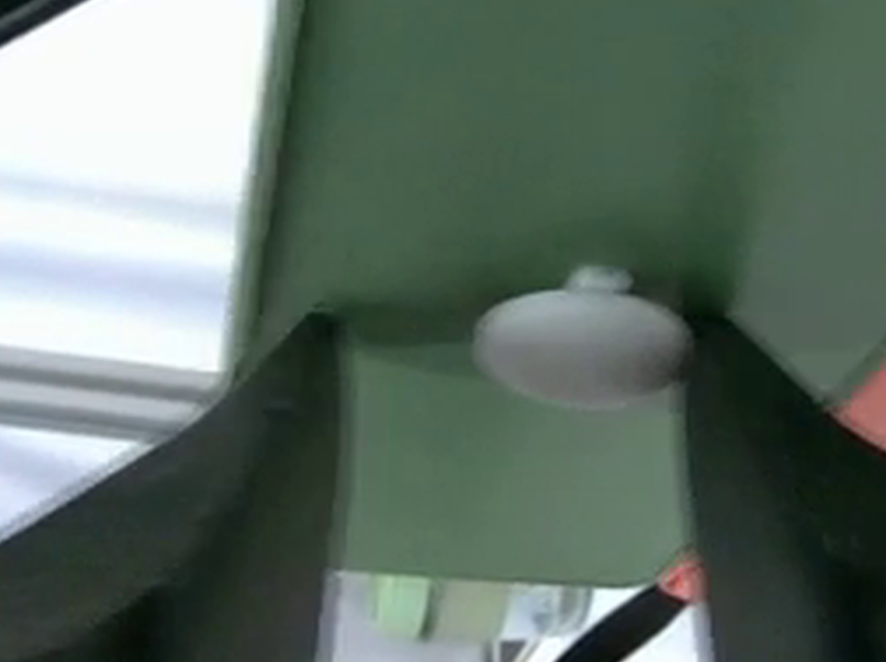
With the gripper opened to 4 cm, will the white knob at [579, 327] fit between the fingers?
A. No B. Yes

B.

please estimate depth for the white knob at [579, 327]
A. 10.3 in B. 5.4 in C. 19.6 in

B.

